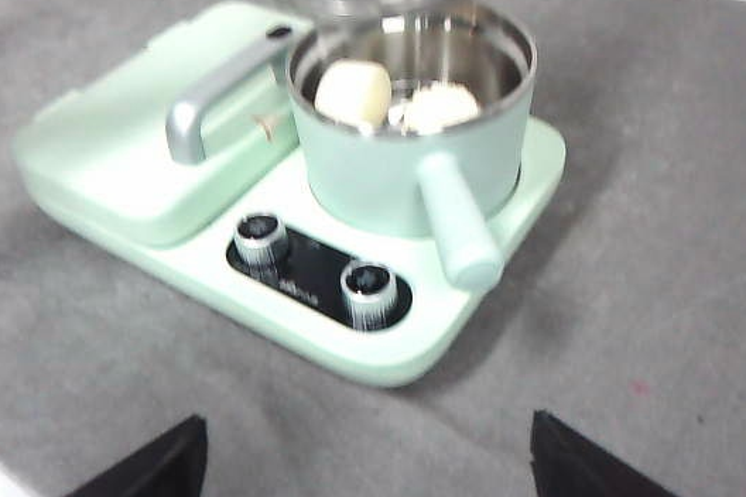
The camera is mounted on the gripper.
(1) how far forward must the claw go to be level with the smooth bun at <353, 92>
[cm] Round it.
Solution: The forward offset of the smooth bun at <353, 92> from the gripper's fingertips along the gripper's pointing direction is 33 centimetres.
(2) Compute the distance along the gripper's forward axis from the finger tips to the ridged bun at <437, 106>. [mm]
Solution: The approach-axis offset between the TCP and the ridged bun at <437, 106> is 314 millimetres.
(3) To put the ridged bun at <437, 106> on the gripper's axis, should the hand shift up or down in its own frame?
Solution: For pointing at the ridged bun at <437, 106>, the required vertical shift in the gripper's own frame is up.
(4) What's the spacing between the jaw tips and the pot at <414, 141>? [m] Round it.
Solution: The pot at <414, 141> lies roughly 0.26 metres from the fingertips.
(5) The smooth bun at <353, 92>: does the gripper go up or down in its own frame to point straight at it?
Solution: In the gripper's own frame, the vertical direction toward the smooth bun at <353, 92> is up.
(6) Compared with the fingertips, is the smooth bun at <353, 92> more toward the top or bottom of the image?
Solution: The smooth bun at <353, 92> is nearer the top of the image than the fingertips.
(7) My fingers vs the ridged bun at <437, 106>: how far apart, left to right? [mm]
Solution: The off-center distance of the ridged bun at <437, 106> from the gripper centerline is 44 millimetres right.
